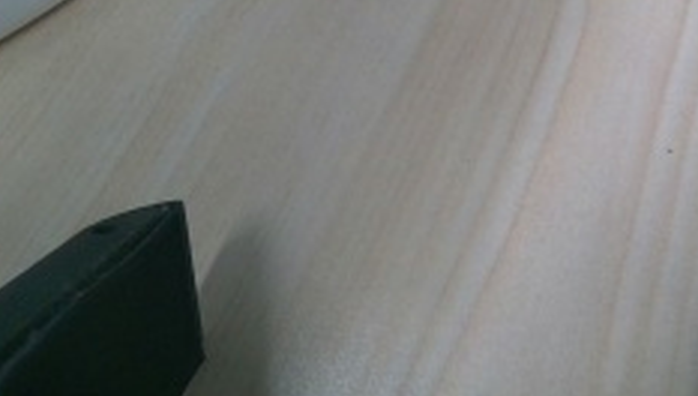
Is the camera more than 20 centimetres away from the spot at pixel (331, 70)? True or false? False.
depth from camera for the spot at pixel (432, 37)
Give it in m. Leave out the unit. 0.122
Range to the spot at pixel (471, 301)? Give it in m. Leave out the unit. 0.099
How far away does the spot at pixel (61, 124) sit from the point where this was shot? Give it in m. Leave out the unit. 0.122
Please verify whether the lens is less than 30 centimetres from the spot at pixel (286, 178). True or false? True.
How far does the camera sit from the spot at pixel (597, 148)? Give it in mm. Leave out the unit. 108
